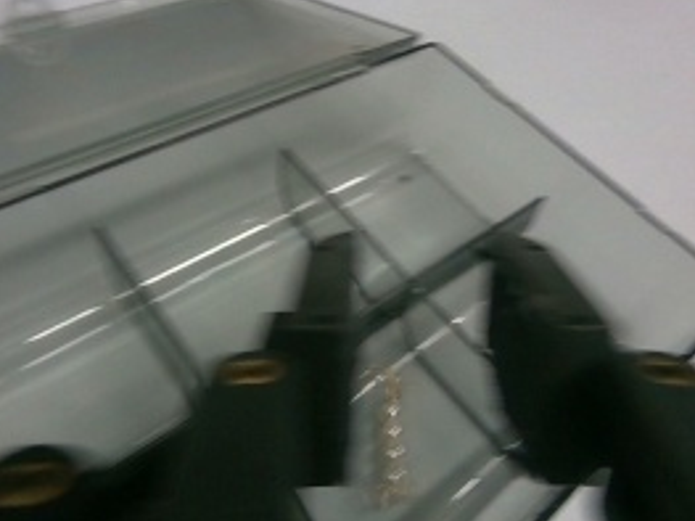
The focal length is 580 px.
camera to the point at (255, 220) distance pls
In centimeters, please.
18.9 cm

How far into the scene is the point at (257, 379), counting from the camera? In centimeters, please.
7.2 cm

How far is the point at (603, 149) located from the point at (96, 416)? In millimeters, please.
217 mm

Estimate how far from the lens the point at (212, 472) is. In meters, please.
0.058 m

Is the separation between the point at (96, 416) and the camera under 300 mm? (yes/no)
yes

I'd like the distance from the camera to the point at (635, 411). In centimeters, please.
6.4 cm

